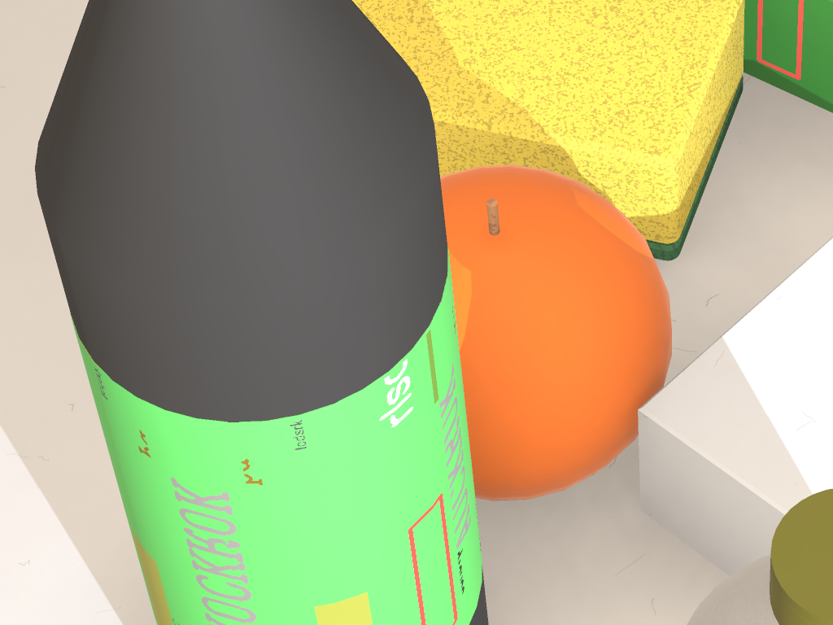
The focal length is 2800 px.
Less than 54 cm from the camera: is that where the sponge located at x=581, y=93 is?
No.
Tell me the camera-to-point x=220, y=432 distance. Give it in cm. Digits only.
54
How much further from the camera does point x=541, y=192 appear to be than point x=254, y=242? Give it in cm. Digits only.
17
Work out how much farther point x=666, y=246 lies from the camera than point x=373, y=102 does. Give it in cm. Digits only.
23
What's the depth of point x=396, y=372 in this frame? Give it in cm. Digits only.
54
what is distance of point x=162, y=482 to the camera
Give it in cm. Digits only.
56
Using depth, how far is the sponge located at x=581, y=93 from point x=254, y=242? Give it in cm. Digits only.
25
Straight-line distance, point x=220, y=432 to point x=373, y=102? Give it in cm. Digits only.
7
